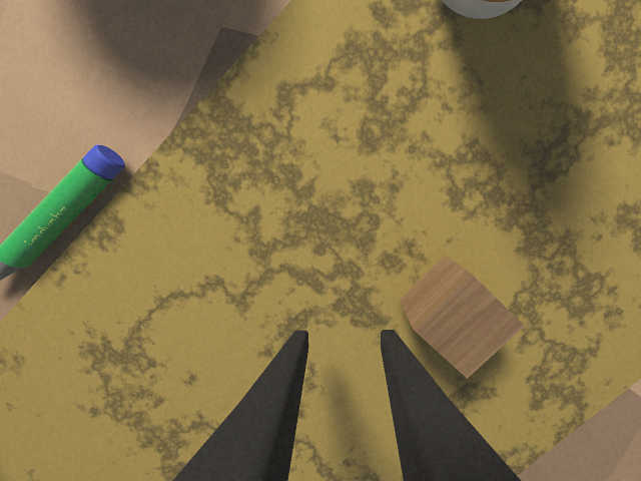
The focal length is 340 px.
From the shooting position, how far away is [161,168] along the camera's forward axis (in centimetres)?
16.3

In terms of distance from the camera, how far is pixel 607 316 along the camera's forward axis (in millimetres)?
167

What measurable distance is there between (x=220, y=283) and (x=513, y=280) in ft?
0.487

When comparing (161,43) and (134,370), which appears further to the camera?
(134,370)

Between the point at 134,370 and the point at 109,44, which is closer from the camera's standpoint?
the point at 109,44

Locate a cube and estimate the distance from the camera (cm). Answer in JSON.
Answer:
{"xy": [459, 316], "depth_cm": 13.6}

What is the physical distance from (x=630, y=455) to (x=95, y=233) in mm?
319

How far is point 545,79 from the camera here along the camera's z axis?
147 mm

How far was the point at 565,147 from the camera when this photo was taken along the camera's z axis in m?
0.152

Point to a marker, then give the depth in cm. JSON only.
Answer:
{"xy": [55, 212], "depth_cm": 15.8}

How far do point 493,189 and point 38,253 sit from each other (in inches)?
8.56

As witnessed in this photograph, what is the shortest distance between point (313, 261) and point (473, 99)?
0.106m

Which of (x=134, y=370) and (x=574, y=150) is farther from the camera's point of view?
(x=134, y=370)

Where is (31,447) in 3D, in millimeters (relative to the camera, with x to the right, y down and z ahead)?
(-156, 113, 196)

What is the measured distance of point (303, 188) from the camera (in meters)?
0.162

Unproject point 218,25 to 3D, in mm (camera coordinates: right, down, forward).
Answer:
(-44, -94, 152)

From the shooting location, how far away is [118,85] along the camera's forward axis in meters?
0.159

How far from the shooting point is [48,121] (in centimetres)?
16.3

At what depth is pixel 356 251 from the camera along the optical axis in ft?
0.546
